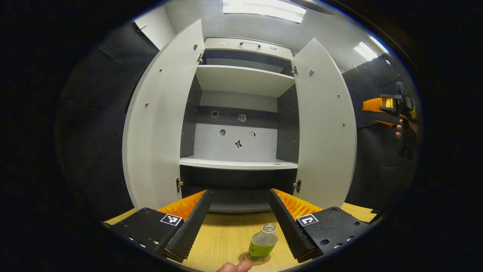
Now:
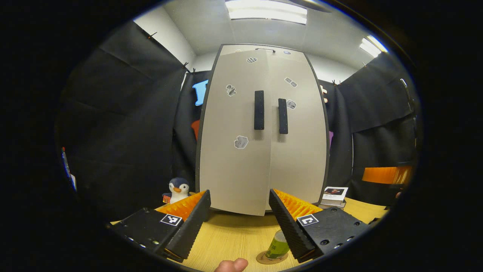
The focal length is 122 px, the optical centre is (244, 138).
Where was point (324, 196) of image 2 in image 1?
hidden
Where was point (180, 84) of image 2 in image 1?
hidden
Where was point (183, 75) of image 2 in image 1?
hidden
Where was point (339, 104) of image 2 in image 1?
hidden
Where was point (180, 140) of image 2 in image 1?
hidden
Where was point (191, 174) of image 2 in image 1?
hidden
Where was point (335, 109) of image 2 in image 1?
hidden
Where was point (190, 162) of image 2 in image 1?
hidden
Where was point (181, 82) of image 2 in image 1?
hidden
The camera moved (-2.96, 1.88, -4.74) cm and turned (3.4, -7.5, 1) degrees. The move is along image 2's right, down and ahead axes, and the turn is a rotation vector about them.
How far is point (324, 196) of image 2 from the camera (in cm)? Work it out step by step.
In image 1: hidden, so can't triangulate
Estimated depth ≈ 56.0 cm
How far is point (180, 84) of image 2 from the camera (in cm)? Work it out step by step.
In image 1: hidden, so can't triangulate
Estimated depth ≈ 119.8 cm
